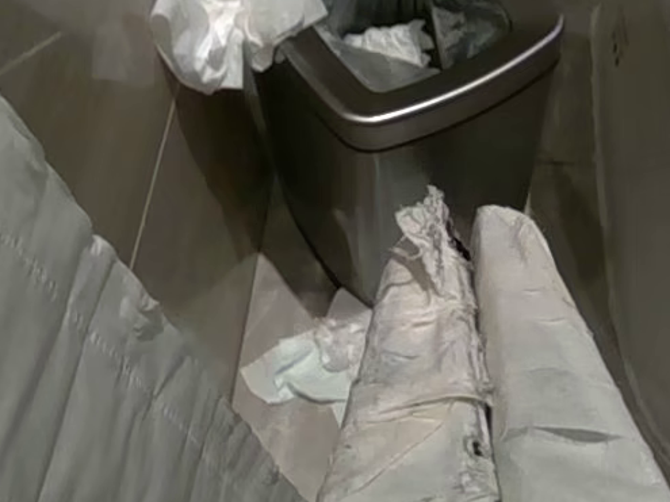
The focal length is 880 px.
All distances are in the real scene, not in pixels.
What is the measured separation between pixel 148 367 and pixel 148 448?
1.03 inches

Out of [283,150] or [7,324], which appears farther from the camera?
[283,150]

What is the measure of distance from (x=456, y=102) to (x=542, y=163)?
34.9 cm

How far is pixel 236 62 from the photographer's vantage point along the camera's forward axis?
1.883 ft

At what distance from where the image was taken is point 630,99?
2.564ft

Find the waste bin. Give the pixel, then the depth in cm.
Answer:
(394, 83), 60.5 cm

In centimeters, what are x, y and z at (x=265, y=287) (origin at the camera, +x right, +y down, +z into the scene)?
(-6.2, 3.5, 82.7)

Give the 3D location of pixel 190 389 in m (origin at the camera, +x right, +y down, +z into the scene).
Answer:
(-0.050, 0.049, 0.312)

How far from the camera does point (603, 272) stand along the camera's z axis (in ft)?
2.67

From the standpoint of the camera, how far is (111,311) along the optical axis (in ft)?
0.81

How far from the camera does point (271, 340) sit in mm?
800

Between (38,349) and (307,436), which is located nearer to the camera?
(38,349)

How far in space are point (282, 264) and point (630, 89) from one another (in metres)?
0.35

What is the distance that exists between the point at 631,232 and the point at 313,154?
0.31 meters

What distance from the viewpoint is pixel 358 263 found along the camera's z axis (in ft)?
2.37

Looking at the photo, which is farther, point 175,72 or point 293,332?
point 293,332

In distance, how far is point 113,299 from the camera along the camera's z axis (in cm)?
24.7

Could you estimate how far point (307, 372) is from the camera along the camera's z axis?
2.549ft
